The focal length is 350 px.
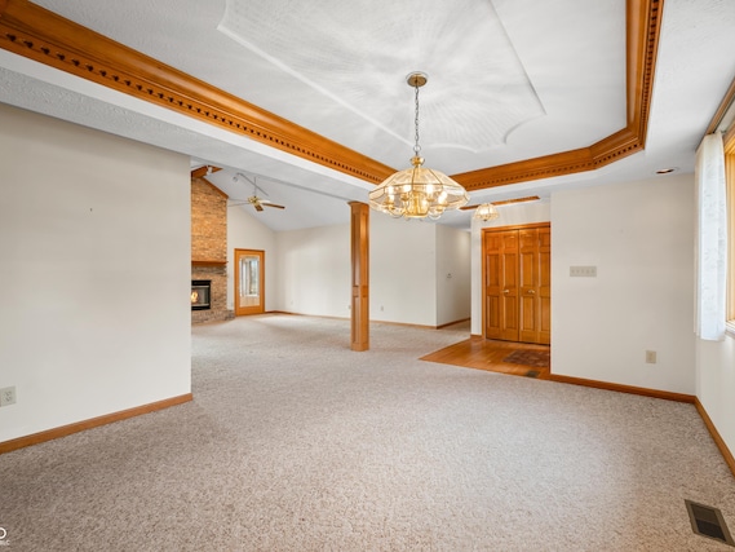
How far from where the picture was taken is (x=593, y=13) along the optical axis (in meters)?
1.75

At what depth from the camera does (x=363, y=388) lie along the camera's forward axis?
3.88 metres

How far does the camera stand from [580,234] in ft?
13.0

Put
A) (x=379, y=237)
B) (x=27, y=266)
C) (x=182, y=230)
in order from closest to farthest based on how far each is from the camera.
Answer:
(x=27, y=266)
(x=182, y=230)
(x=379, y=237)

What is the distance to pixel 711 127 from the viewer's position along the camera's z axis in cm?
236

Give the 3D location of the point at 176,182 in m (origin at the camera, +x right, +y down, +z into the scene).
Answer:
(-1.80, -0.88, 3.42)

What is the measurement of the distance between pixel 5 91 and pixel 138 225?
121cm

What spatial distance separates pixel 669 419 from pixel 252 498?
337cm

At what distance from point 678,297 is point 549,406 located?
176cm

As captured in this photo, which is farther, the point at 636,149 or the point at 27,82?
the point at 636,149

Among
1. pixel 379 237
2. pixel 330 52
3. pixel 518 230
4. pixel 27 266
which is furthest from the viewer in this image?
pixel 379 237

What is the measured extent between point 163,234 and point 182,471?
6.76 ft

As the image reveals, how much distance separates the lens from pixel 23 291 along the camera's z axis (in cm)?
265

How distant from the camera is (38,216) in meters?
2.72

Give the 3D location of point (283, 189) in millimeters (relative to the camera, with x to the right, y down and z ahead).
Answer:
(-2071, -2158, 8876)

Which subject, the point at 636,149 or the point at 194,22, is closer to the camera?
the point at 194,22

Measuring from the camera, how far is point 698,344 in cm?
314

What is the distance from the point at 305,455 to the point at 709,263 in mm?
3170

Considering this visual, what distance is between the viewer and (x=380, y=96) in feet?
8.91

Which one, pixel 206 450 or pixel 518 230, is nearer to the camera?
pixel 206 450

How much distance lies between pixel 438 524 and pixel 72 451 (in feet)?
8.38

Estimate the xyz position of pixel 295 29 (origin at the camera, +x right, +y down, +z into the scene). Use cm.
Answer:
(-40, -139, 201)

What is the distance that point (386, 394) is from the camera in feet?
12.0
